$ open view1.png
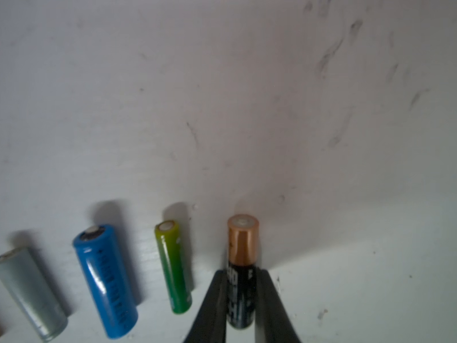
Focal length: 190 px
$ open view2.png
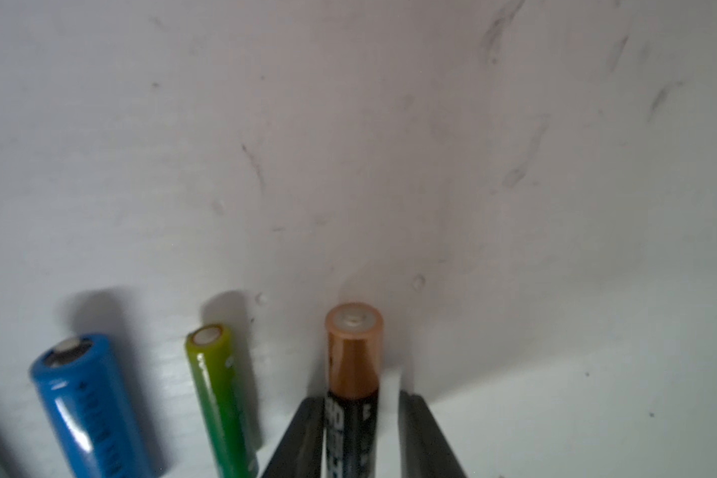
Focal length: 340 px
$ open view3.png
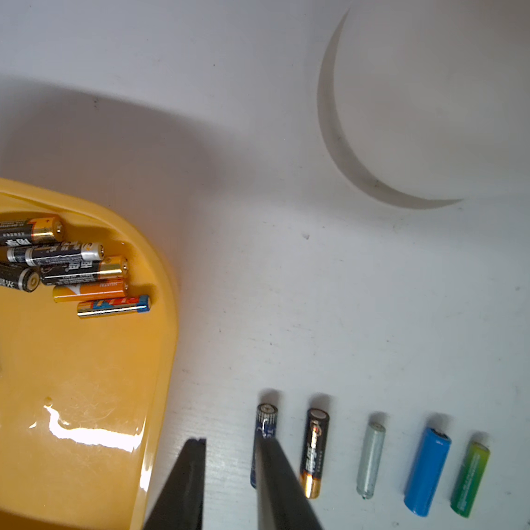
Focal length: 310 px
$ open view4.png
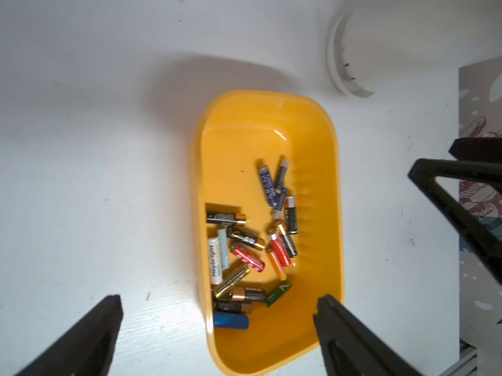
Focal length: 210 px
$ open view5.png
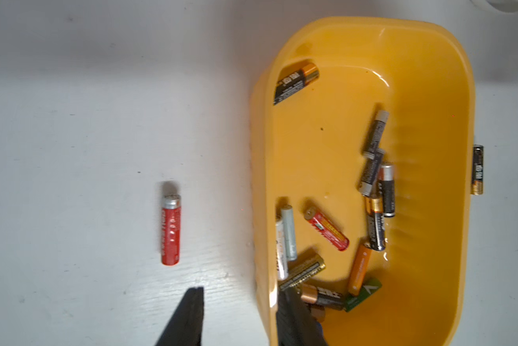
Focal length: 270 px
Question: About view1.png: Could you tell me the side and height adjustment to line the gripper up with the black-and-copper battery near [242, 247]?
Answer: 0.1 centimetres to the right; 2.6 centimetres up

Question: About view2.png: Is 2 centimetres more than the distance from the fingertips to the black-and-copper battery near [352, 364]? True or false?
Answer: false

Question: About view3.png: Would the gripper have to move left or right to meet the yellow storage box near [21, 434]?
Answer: left

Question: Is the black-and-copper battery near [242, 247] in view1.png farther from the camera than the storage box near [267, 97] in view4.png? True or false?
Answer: false

